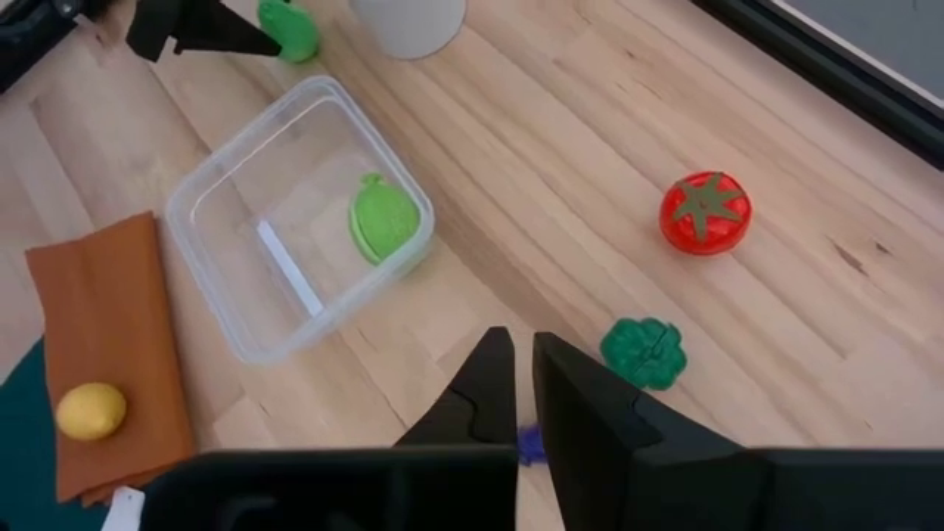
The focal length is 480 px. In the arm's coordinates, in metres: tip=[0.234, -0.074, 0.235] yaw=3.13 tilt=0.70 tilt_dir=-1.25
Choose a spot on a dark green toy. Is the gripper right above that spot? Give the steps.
Dark green toy: at (643, 354)
Going straight down, the gripper lands at: (574, 396)
Gap right in the image ≈ 0.044 m
Gap up in the image ≈ 0.022 m
Image right, in the arm's axes = (cos(yaw), sin(yaw)) = (cos(3.13), sin(3.13)) = (-1.000, 0.012)
Image up, in the arm's axes = (-sin(yaw), cos(yaw)) = (-0.012, -1.000)
Move = gap right * image right + gap up * image up = 0.044 * (-1.000, 0.012) + 0.022 * (-0.012, -1.000) = (-0.044, -0.021) m
Goal = tip + move = (0.234, -0.074) + (-0.044, -0.021) = (0.190, -0.095) m
Length of the move = sqrt((-0.044)^2 + (-0.021)^2) = 0.049 m
Lined up (within 0.02 m)? 0.049 >= 0.02, so no
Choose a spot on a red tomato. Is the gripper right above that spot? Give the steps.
Red tomato: at (705, 211)
Going straight down, the gripper lands at: (574, 396)
Gap right in the image ≈ 0.089 m
Gap up in the image ≈ 0.109 m
Image right, in the arm's axes = (cos(yaw), sin(yaw)) = (cos(3.13), sin(3.13)) = (-1.000, 0.012)
Image up, in the arm's axes = (-sin(yaw), cos(yaw)) = (-0.012, -1.000)
Move = gap right * image right + gap up * image up = 0.089 * (-1.000, 0.012) + 0.109 * (-0.012, -1.000) = (-0.090, -0.108) m
Goal = tip + move = (0.234, -0.074) + (-0.090, -0.108) = (0.144, -0.182) m
Length of the move = sqrt((-0.090)^2 + (-0.108)^2) = 0.141 m
Lined up (within 0.02 m)? 0.141 >= 0.02, so no
